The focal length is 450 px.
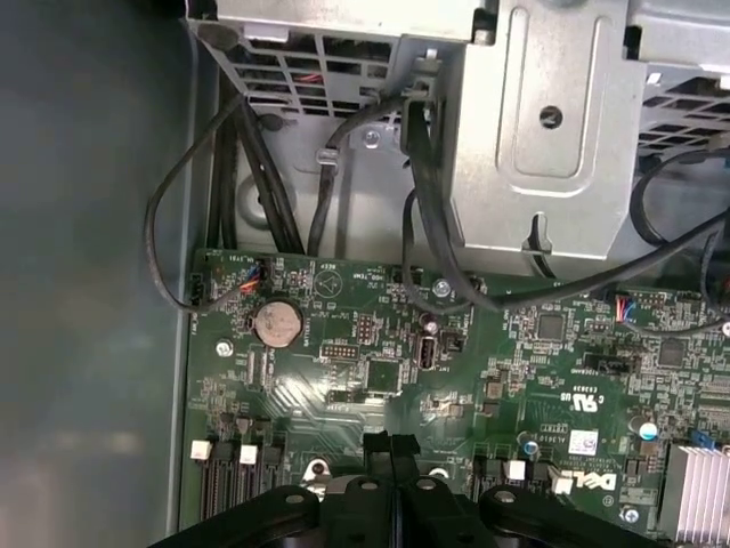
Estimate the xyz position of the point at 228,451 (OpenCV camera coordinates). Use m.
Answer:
(-0.058, 0.073, 0.192)

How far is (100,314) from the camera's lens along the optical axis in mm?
136

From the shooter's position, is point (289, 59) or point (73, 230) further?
point (289, 59)

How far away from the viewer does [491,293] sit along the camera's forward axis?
8.02 inches

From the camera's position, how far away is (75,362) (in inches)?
4.91

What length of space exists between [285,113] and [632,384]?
0.204 meters

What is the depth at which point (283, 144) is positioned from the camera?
0.216 m

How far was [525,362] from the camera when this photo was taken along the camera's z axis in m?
0.209

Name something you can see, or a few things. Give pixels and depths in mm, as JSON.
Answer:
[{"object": "metal drive cage", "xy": [549, 127], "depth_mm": 119}]

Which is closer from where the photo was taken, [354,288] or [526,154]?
[526,154]

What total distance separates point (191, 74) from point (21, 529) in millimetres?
166

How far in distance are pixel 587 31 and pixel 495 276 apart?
109mm

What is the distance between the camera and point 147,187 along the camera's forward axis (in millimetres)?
158

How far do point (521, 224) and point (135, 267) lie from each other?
0.413 ft

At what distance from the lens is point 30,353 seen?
4.18 inches

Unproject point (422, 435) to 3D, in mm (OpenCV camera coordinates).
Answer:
(27, 73, 211)

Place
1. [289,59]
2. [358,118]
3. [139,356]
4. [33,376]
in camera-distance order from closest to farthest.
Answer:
1. [33,376]
2. [289,59]
3. [139,356]
4. [358,118]

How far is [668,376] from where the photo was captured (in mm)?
210
